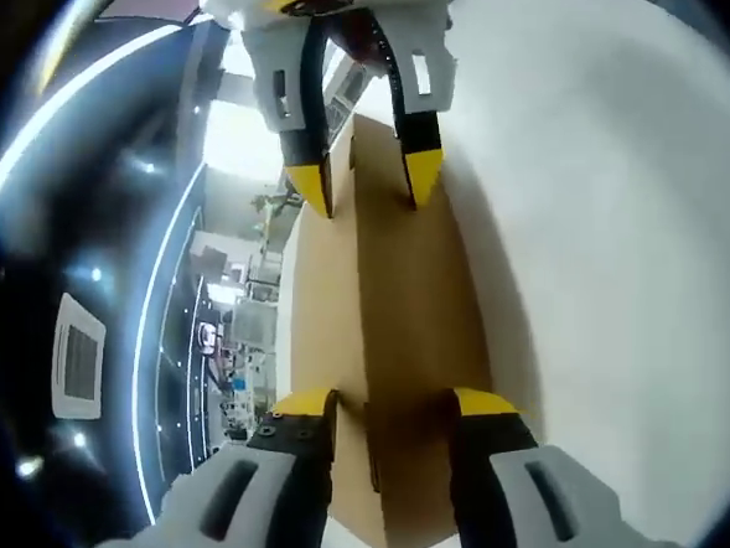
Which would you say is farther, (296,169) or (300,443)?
(296,169)

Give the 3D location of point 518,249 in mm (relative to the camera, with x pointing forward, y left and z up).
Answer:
(148, -98, 16)

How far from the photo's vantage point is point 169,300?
4.523m

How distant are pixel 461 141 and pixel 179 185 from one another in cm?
596.0

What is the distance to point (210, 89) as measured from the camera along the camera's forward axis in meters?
3.593

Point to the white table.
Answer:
(620, 223)

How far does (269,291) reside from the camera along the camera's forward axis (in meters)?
3.902

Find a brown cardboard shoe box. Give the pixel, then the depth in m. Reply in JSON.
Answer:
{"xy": [403, 298], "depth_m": 0.136}

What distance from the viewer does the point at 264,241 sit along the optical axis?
12.059 ft

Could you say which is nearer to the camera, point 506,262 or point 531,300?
point 531,300

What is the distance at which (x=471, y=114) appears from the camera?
0.664ft

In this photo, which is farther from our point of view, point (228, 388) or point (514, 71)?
point (228, 388)

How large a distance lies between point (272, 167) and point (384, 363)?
615.2cm

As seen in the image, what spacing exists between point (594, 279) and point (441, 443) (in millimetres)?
116

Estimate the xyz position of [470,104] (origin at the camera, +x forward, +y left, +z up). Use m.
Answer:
(0.206, -0.100, 0.169)

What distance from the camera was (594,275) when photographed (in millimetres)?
98

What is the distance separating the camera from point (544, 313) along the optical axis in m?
0.123

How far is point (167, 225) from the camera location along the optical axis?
4066 millimetres

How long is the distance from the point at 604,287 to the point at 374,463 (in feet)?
0.456
